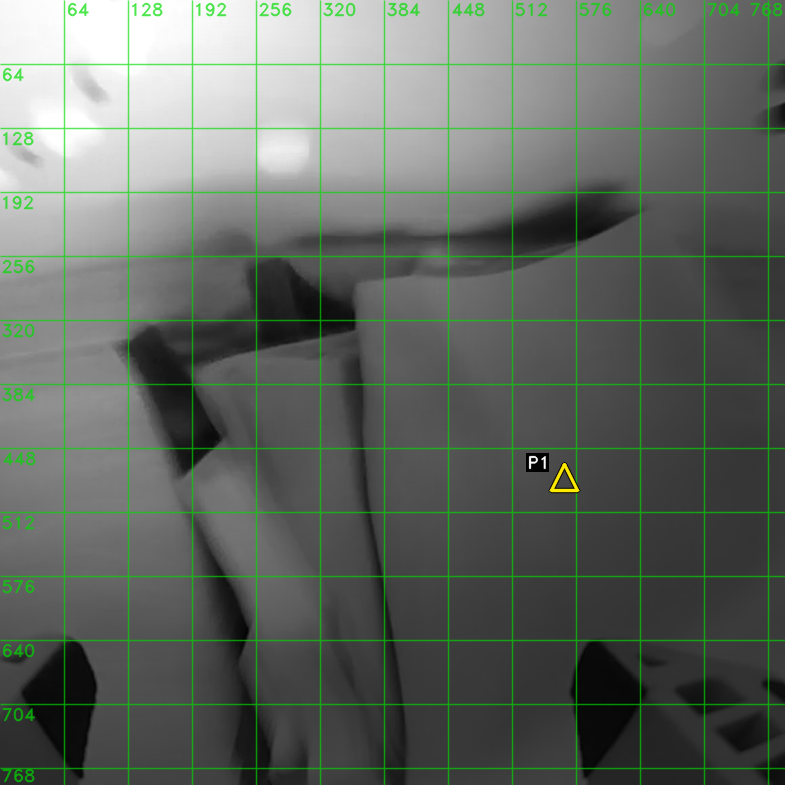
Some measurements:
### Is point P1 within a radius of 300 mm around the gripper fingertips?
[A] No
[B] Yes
[B]

